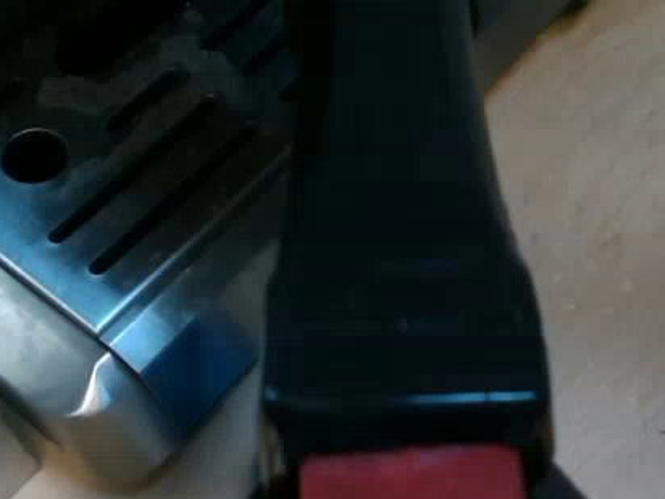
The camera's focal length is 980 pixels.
How do the spot at (589, 407) and the spot at (323, 117) compare, which is closer to the camera? Format: JSON
Answer:
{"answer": "spot at (323, 117)"}
Distance of the spot at (234, 330) from camera < 0.7 m? Format: JSON
Answer:
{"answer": true}
Now find how far the spot at (589, 407) is from the spot at (564, 34). (in m) Round it. Format: JSON
Answer:
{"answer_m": 0.16}
Find the distance between the spot at (526, 338) and the camera. (in m) Round it. Format: JSON
Answer:
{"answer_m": 0.09}
What is the direct line distance between the spot at (112, 459) and the spot at (323, 117) (m)? Round it. Format: JSON
Answer:
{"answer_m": 0.19}
Depth reading at the spot at (370, 75) (m)? Round it. Format: JSON
Answer:
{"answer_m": 0.11}
Could you tell me how far apart the spot at (526, 338) and the spot at (234, 330) really are (m)? Round it. Format: JSON
Answer:
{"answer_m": 0.21}
Please tell me the depth of the spot at (112, 459) as seen from the camera. (in m) Round it. Format: JSON
Answer:
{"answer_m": 0.27}
